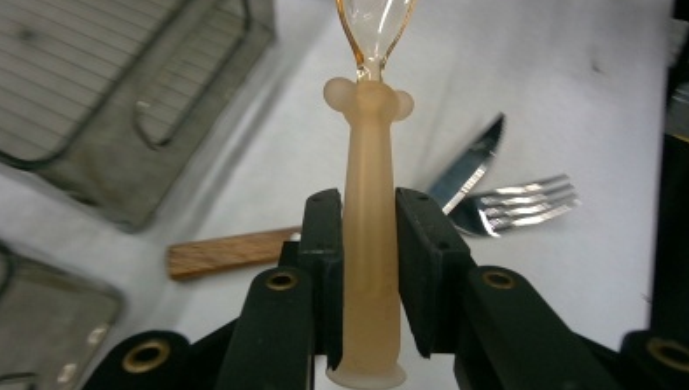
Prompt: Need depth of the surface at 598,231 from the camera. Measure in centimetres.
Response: 20.8 centimetres

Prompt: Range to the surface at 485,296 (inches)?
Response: 2.5 inches

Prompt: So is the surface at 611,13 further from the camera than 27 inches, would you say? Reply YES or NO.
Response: NO

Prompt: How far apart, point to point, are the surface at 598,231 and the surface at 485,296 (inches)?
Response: 7.3 inches

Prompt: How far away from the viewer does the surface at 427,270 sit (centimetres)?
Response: 7.1 centimetres

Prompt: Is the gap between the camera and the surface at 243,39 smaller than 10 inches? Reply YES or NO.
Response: YES

